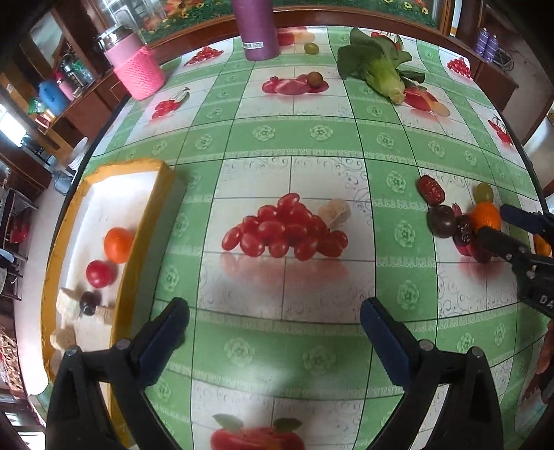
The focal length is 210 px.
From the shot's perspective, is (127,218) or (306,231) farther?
(127,218)

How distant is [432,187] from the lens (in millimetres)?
138

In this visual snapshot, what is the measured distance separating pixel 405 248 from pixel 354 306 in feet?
0.204

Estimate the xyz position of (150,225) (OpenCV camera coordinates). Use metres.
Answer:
(-0.096, -0.010, 0.144)

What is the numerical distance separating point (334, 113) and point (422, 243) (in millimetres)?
162

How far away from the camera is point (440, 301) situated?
4.95 inches

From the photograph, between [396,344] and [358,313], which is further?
[358,313]

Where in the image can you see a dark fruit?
(88, 300)

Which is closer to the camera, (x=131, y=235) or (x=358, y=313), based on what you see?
(x=358, y=313)

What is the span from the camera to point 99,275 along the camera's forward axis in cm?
15.3

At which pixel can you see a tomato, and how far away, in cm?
(99, 272), 15.4 cm

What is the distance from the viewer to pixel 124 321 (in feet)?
0.387

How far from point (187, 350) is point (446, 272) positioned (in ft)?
0.725

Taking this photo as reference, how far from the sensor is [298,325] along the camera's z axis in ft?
0.457

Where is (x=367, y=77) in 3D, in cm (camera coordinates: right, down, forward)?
(12.3, -21.2, 20.0)

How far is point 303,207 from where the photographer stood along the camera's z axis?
0.166 metres

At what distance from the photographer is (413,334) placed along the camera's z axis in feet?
0.402

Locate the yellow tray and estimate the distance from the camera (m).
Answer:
(149, 214), 0.141 m

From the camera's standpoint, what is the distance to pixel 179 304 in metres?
0.095

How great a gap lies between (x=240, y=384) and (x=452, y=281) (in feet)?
0.614
